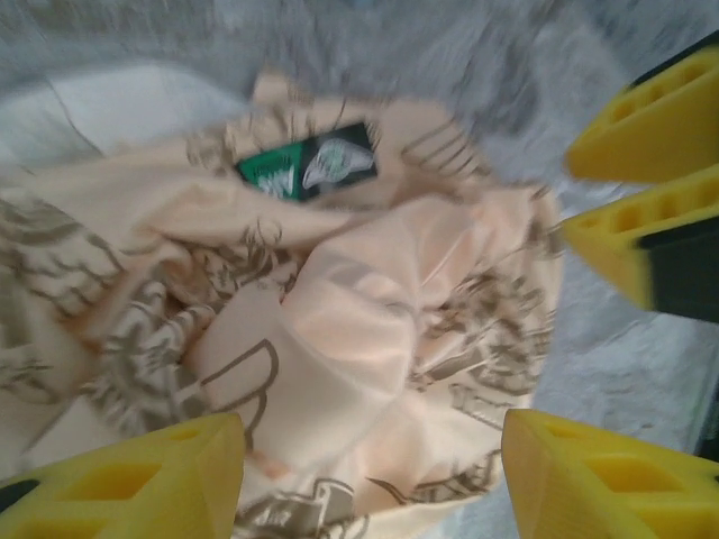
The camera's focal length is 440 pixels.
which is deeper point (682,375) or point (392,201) Point (682,375)
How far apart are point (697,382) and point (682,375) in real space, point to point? 2.2 centimetres
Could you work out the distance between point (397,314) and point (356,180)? 11.5 centimetres
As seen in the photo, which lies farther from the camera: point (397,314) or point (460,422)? Point (460,422)
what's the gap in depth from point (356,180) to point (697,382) 14.0 centimetres
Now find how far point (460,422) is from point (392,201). 12.8 centimetres
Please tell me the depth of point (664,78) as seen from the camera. 16.6 centimetres
